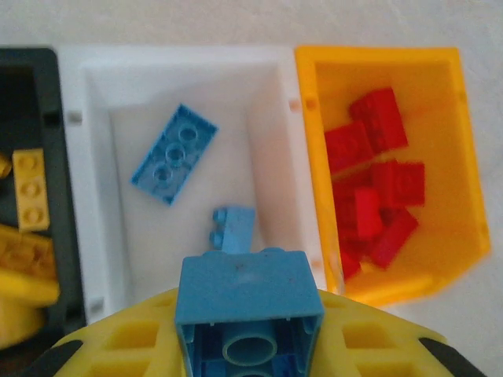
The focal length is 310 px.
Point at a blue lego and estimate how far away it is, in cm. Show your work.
Pixel: (161, 176)
Edges: (149, 193), (200, 117)
Span in pixels = √((200 − 149)² + (193 − 117)²) = 92 px
True span ≈ 6.2 cm
Depth = focal length × true span ÷ span in pixels = 310 × 6.2 ÷ 92 = 20.9 cm
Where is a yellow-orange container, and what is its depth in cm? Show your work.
Pixel: (449, 243)
Edges: (376, 48), (413, 297)
Span in pixels = √((413 − 376)² + (297 − 48)²) = 252 px
True span ≈ 17.8 cm
Depth = focal length × true span ÷ span in pixels = 310 × 17.8 ÷ 252 = 21.9 cm
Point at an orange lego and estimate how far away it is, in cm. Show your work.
Pixel: (27, 161)
Edges: (27, 150), (34, 230)
Span in pixels = √((34 − 27)² + (230 − 150)²) = 80 px
True span ≈ 4.9 cm
Depth = focal length × true span ÷ span in pixels = 310 × 4.9 ÷ 80 = 19.0 cm
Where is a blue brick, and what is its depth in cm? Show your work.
Pixel: (231, 237)
Edges: (216, 227), (252, 232)
Span in pixels = √((252 − 216)² + (232 − 227)²) = 36 px
True span ≈ 2.5 cm
Depth = focal length × true span ÷ span in pixels = 310 × 2.5 ÷ 36 = 21.5 cm
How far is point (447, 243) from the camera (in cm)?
22.0
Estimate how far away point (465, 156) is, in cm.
20.1
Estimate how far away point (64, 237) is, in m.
0.139
